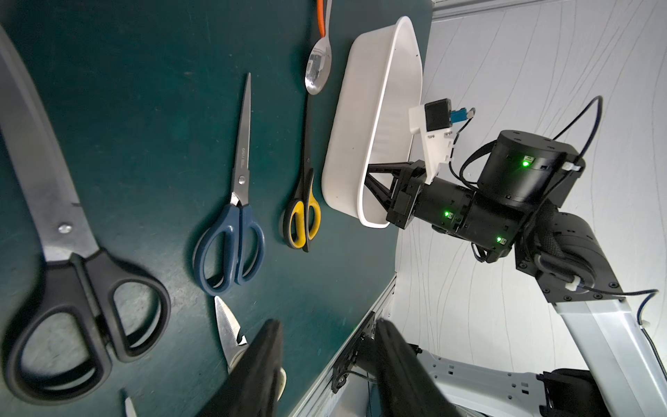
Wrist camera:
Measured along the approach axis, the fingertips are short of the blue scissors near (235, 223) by 99 millimeters.
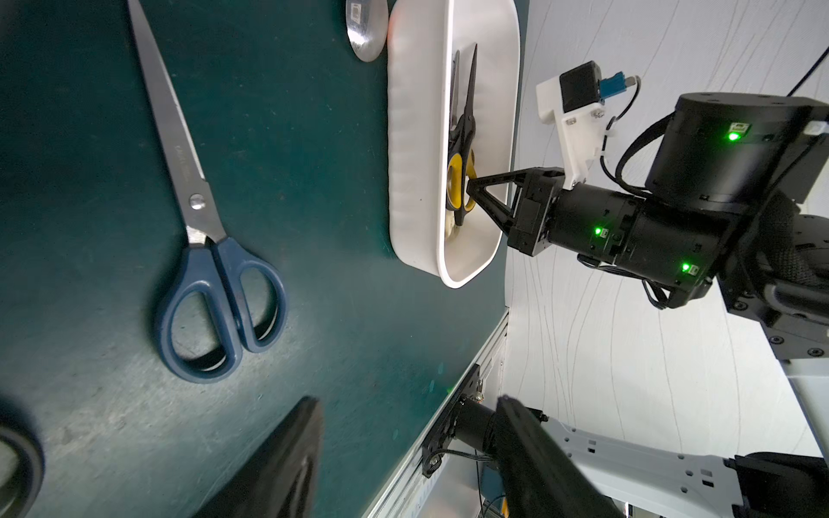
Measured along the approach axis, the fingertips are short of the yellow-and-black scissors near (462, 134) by 261 millimeters.
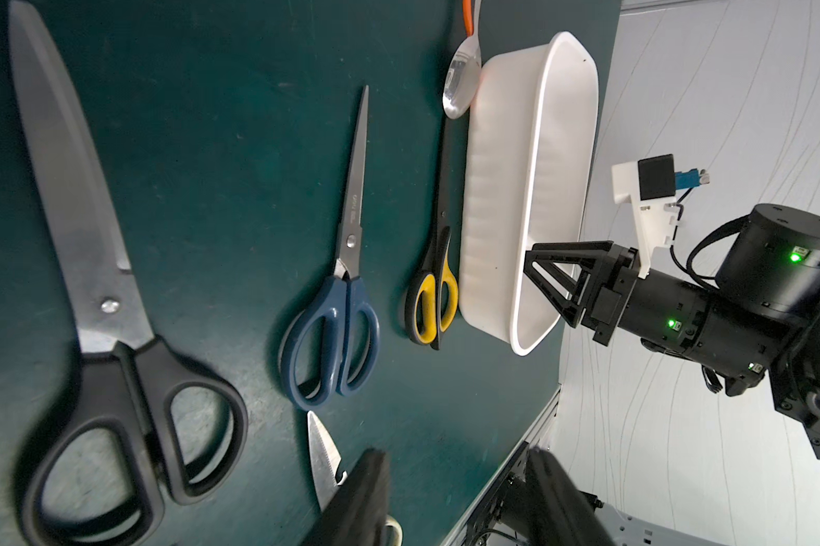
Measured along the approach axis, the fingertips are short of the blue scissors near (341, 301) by 104 millimeters.
